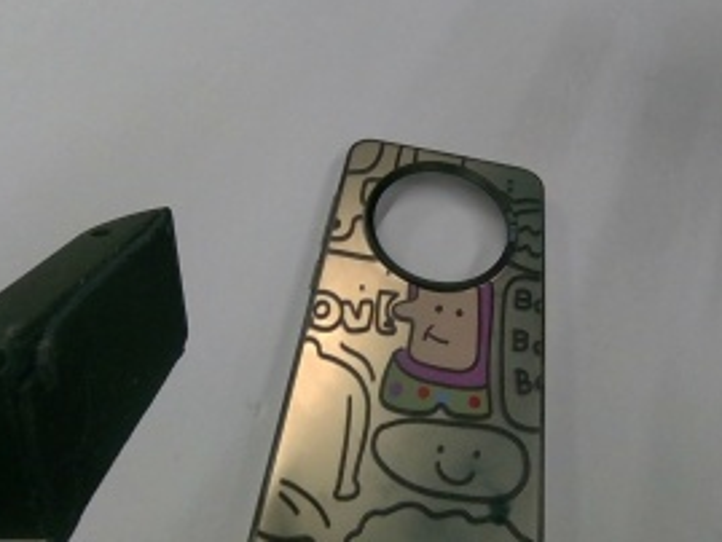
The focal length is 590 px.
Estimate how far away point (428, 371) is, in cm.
18.2
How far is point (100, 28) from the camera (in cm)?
26.6
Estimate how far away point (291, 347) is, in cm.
19.4
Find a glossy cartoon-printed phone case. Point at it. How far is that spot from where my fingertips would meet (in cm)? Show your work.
Where the fingertips would meet: at (459, 230), depth ≈ 11.2 cm
Glossy cartoon-printed phone case: at (406, 465), depth ≈ 16.6 cm
Forward = object depth - fingertip depth = 16.6 - 11.2 = 5.4 cm
Right of the fingertips ≈ -1.0 cm
Down from the fingertips ≈ 6.8 cm
Distance = sqrt(forward^2 + right^2 + down^2) = sqrt(5.4^2 + (-1.0)^2 + 6.8^2) = 8.7 cm
